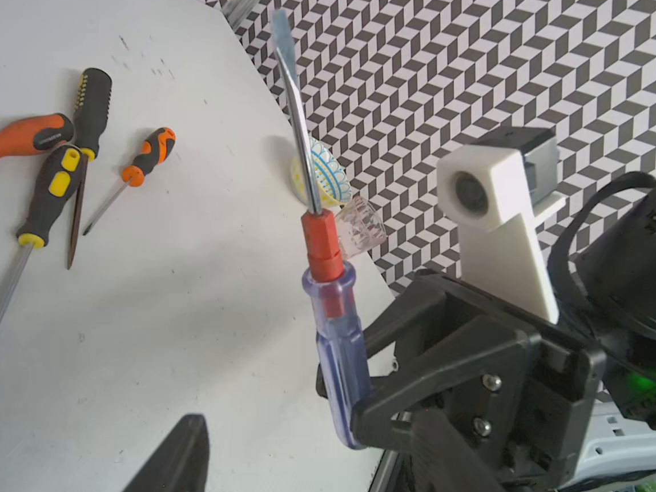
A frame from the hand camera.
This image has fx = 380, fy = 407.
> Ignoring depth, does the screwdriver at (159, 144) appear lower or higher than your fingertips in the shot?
higher
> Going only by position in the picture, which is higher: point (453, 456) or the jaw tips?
the jaw tips
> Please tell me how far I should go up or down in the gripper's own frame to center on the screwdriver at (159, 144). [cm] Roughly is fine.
down 4 centimeters
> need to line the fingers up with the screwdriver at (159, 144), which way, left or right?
left
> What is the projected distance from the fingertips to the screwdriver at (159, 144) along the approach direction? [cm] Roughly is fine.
approximately 30 centimeters
